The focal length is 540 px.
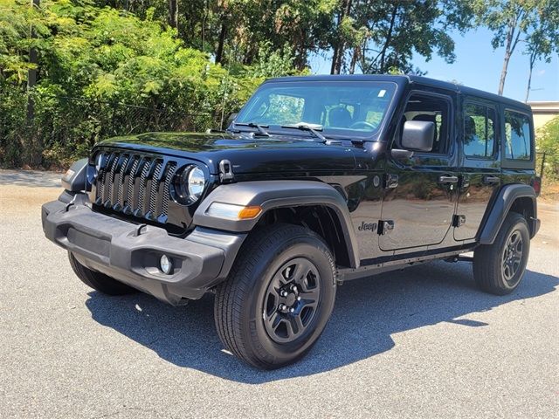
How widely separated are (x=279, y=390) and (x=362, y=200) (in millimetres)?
1459

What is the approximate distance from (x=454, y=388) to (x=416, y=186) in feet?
5.22

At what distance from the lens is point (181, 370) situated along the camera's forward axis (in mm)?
3285

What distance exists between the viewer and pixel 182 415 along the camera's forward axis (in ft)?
9.11

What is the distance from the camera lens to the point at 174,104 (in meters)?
13.9

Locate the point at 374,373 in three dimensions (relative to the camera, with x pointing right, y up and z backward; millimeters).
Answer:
(612, -1057, -3508)

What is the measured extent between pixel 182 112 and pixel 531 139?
964 cm

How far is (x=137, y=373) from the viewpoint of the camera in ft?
10.5

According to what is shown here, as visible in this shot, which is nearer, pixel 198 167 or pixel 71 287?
pixel 198 167

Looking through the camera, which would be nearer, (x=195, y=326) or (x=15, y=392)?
(x=15, y=392)

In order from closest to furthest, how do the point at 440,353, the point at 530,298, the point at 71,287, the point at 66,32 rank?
the point at 440,353 → the point at 71,287 → the point at 530,298 → the point at 66,32

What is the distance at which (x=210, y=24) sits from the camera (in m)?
22.3

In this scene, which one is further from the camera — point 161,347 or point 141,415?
point 161,347

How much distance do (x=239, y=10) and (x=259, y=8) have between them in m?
0.80

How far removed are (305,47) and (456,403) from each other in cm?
2115

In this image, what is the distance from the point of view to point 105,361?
3291 millimetres

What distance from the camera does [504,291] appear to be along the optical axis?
578 cm

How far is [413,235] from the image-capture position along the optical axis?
4.40 m

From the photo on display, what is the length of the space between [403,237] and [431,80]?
1.38 meters

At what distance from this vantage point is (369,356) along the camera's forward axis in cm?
378

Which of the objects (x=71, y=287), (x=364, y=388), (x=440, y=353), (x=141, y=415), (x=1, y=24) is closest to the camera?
(x=141, y=415)

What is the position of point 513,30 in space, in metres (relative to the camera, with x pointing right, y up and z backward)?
(14.62, 11.23, -34.00)

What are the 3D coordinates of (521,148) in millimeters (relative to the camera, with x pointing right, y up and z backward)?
(2656, 665, -5957)
